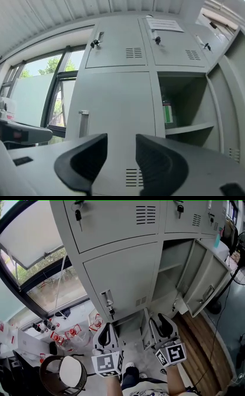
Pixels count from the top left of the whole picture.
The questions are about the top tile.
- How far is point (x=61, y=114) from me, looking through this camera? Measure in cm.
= 127.8
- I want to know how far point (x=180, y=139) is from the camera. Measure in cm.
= 55.2
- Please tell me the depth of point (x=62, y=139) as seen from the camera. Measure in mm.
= 1017
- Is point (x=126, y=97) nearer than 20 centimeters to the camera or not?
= no
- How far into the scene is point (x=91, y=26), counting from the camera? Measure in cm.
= 119.0
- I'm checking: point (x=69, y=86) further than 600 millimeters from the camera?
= yes
